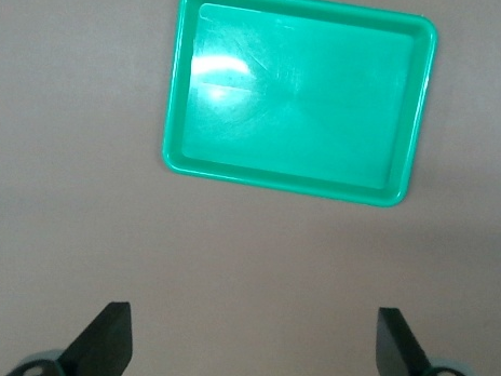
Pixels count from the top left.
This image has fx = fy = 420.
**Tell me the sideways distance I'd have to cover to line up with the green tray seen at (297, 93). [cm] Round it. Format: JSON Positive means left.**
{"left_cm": -3}

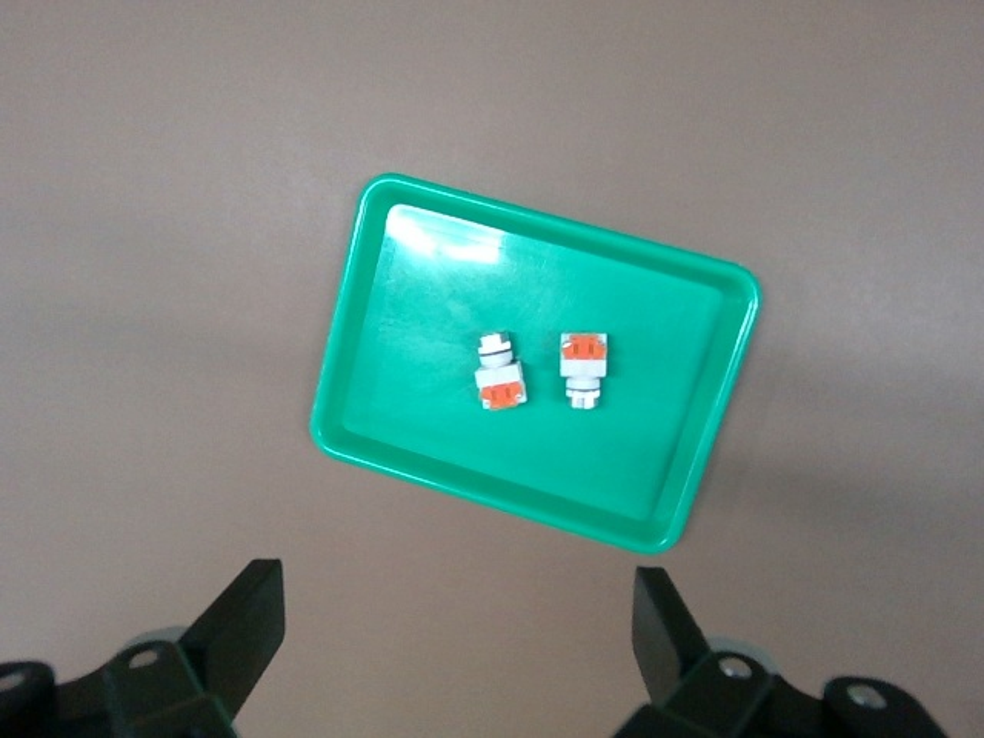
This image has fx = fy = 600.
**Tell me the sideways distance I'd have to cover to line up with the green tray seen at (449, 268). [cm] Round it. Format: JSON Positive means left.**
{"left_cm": 3}

